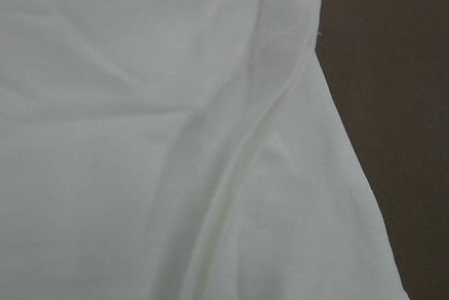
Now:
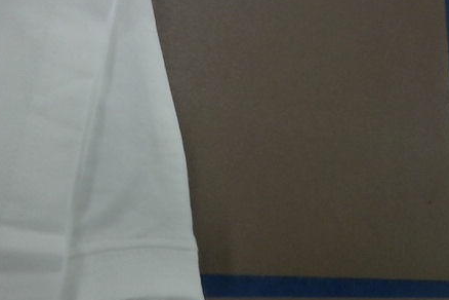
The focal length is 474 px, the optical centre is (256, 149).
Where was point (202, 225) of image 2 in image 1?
[403, 275]
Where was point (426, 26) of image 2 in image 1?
out of view
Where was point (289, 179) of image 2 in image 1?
out of view
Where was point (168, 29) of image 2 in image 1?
[335, 87]
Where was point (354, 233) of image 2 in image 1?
out of view
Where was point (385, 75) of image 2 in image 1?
out of view
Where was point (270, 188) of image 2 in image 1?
[446, 225]
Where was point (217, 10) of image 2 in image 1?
[368, 58]
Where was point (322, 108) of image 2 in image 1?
out of view
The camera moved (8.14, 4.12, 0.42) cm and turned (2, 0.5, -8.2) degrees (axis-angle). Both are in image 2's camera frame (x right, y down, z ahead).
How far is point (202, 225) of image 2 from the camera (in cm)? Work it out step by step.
Same point in image 1: (403, 275)
Lens distortion: small
With the camera's turn undone = (403, 275) rotated by (-2, -0.5, 8.2) degrees = (379, 312)
Disparity in x = 379 - 202 = 177 px
Pixels from centre = 379 - 256 = 123 px
Depth = (focal length × move right - pixels from centre × move ahead) / disparity = (474 × 8.14 - 123 × 0.42) / 177 = (3858.36 - 51.66) / 177 = 3806.7 / 177 = 21.5 cm
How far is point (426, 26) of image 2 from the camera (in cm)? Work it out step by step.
Same point in image 1: out of view, so can't triangulate
Estimated depth ≈ 33.4 cm
